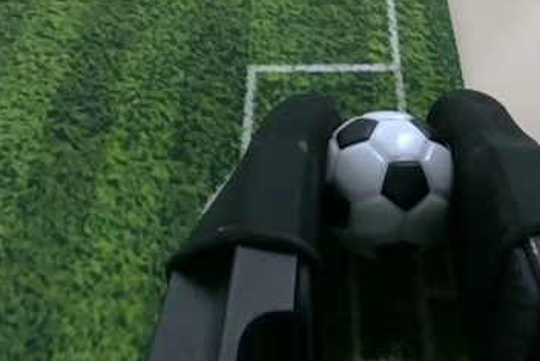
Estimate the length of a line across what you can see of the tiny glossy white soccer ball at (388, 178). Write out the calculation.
Physical size ≈ 2.0 cm
Edges: (388, 112), (388, 257)
Apparent size = 257 − 112 = 145 px
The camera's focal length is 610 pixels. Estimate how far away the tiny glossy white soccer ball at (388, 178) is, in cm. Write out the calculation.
Distance = focal length × physical size / apparent size = 610 × 2.0 / 145 = 8.4 cm
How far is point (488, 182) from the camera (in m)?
0.07
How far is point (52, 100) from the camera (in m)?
0.12
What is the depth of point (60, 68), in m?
0.13
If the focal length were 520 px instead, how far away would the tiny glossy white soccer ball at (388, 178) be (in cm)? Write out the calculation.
Distance = focal length × physical size / apparent size = 520 × 2.0 / 145 = 7.2 cm
